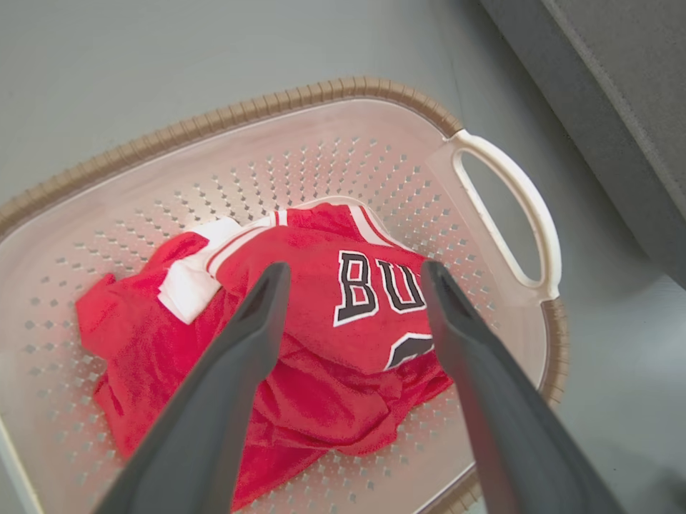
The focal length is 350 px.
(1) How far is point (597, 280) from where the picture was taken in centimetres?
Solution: Looks like 37.0 cm.
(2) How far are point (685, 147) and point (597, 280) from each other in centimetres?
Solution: Just about 17.4 cm.
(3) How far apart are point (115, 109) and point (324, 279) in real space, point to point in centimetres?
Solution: About 28.6 cm apart.
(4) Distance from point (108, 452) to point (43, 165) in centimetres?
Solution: Roughly 25.3 cm.
